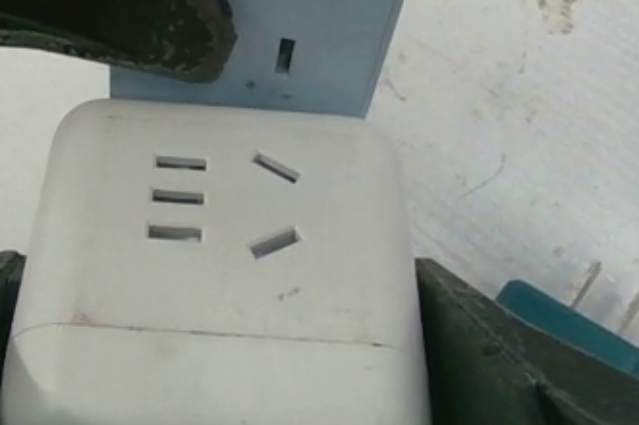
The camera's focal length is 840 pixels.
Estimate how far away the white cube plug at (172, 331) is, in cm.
11.1
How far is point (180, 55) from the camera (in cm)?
12.5
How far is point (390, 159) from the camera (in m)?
0.13
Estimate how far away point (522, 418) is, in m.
0.08
